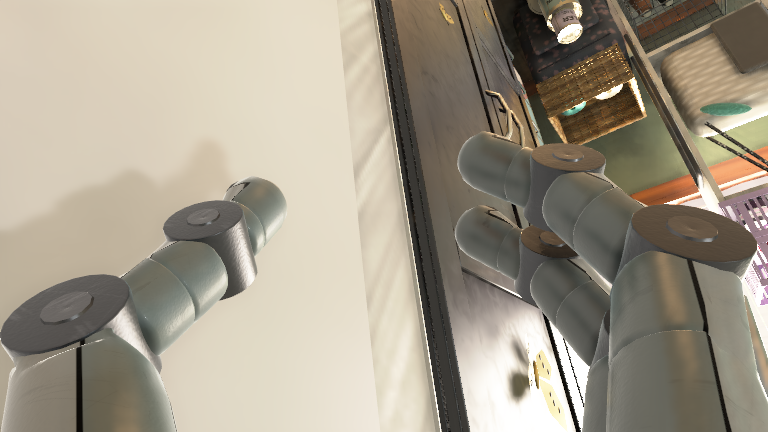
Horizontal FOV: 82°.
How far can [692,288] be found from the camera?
0.195 feet

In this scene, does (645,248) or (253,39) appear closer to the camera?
(645,248)

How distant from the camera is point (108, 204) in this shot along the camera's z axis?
17.5 cm

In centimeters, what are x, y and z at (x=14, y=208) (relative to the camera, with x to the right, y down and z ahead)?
(-12.5, -0.3, 14.9)

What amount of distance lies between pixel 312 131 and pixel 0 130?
18.2 centimetres

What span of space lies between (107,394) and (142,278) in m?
0.029

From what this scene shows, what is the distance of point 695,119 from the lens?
1.277 m

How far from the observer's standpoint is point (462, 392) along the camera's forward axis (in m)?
0.367

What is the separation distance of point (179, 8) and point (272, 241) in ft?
0.467

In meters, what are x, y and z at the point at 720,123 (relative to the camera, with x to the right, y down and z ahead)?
(0.962, -0.264, 1.258)

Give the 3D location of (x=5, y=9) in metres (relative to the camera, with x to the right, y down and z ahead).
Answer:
(-0.146, -0.080, 0.170)

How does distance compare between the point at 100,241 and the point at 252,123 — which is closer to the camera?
the point at 100,241

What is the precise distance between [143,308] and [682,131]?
151.4cm

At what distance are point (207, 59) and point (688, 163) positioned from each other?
4.719ft

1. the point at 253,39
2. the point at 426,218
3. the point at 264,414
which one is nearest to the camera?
the point at 264,414

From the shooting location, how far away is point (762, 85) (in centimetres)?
119.0

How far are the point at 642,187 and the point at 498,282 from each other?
1.399 meters

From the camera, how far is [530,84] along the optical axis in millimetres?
2075

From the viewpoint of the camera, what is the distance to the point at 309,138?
30.7 centimetres

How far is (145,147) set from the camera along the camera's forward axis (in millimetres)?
198

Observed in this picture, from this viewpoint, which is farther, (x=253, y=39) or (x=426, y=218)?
(x=426, y=218)

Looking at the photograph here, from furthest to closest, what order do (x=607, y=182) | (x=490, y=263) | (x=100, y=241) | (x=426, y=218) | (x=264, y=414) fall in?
(x=426, y=218)
(x=264, y=414)
(x=100, y=241)
(x=490, y=263)
(x=607, y=182)

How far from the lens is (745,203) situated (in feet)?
3.795
